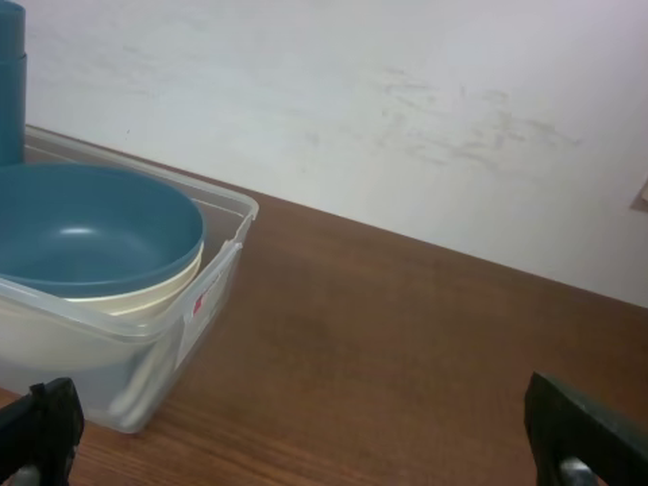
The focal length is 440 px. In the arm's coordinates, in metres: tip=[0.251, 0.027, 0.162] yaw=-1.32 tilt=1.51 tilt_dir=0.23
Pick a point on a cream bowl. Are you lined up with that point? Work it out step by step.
Cream bowl: pixel (41, 321)
Where the gripper would land, going straight down: below the image
Error right in the image ≈ -0.110 m
Error up in the image ≈ 0.110 m
Image right, in the arm's axes = (cos(yaw), sin(yaw)) = (cos(-1.32), sin(-1.32)) = (0.248, -0.969)
Image up, in the arm's axes = (-sin(yaw), cos(yaw)) = (0.969, 0.248)
Move = error right × image right + error up × image up = -0.110 × (0.248, -0.969) + 0.110 × (0.969, 0.248) = (0.079, 0.134) m
Goal = tip + move = (0.251, 0.027) + (0.079, 0.134) = (0.330, 0.161) m
Length of the move = √(0.079² + 0.134²) = 0.156 m
Lined up (within 0.02 m)? 0.156 ≥ 0.02, so no
